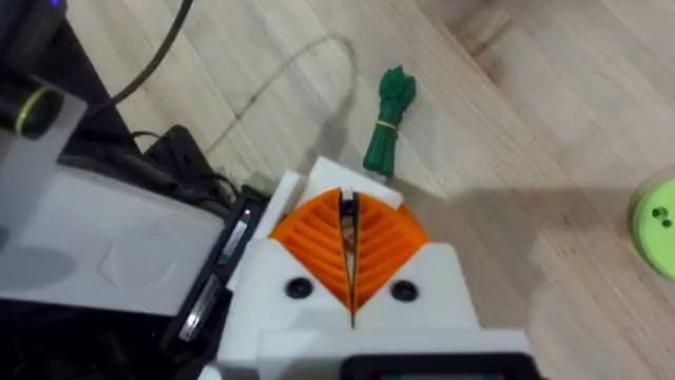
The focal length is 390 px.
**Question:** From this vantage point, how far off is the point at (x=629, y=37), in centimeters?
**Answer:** around 32.0 centimeters

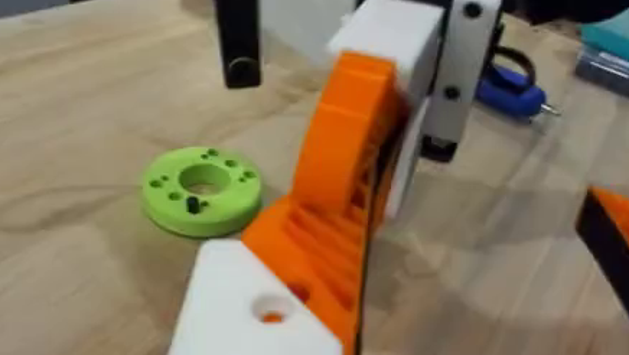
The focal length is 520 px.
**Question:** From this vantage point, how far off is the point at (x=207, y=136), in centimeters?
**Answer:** around 48.2 centimeters

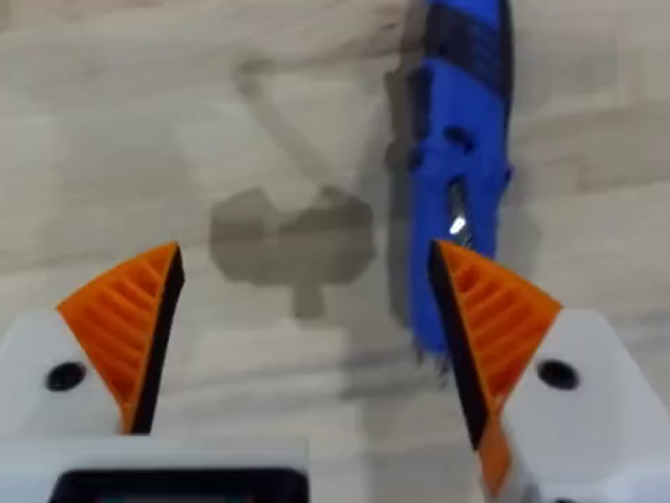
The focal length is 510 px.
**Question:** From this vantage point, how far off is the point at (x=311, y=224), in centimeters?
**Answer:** around 30.4 centimeters

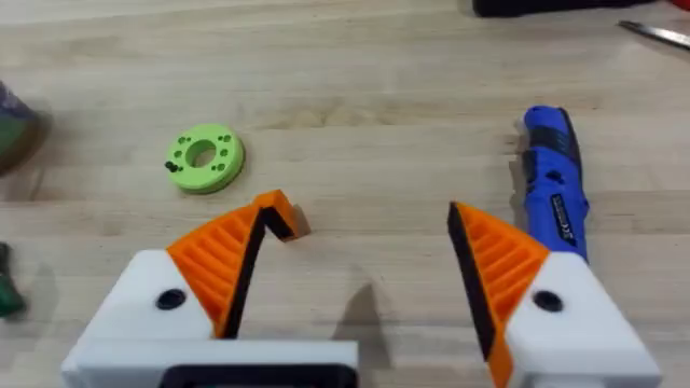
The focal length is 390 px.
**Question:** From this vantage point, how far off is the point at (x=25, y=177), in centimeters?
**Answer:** around 50.6 centimeters

